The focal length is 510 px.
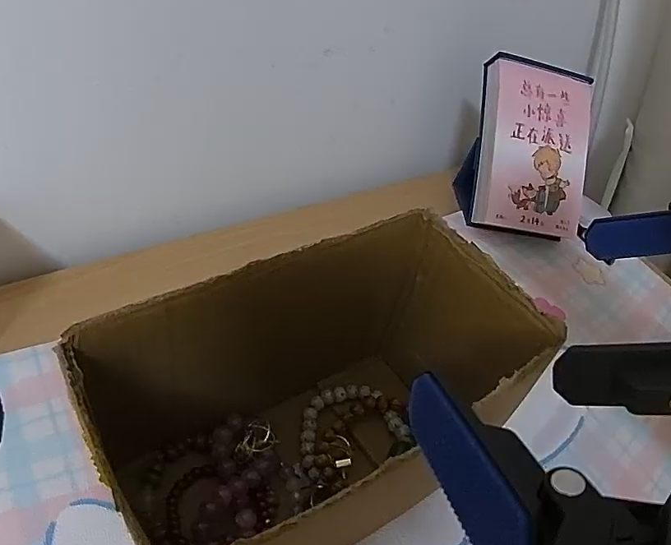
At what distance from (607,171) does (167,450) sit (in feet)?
2.252

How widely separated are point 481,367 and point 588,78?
1.067ft

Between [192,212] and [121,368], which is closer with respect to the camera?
[121,368]

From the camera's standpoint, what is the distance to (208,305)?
18.9cm

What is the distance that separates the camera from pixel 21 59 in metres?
0.248

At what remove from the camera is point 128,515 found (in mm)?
115

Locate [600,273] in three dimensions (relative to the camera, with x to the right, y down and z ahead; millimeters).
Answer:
(262, 5, 444)

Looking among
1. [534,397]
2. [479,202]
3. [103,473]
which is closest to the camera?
[103,473]

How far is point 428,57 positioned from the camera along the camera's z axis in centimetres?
45.8

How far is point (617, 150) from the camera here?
629mm

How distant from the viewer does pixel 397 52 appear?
0.432 meters

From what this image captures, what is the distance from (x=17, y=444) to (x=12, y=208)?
0.563 ft

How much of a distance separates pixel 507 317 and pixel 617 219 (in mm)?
67

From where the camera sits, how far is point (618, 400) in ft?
0.405

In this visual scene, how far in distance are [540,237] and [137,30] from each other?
1.301ft

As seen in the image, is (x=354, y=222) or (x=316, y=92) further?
(x=354, y=222)

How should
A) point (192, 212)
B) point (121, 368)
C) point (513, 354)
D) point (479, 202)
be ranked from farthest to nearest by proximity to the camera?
point (479, 202) → point (192, 212) → point (513, 354) → point (121, 368)

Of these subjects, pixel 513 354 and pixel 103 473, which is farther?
pixel 513 354

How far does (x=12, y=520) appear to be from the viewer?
191 millimetres

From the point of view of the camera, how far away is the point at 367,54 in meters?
0.413

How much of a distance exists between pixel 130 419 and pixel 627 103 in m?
0.722

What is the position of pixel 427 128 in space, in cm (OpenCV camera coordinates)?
(10.1, -14.8, 51.4)

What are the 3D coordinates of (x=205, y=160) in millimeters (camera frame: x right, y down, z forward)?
(-101, -88, 379)
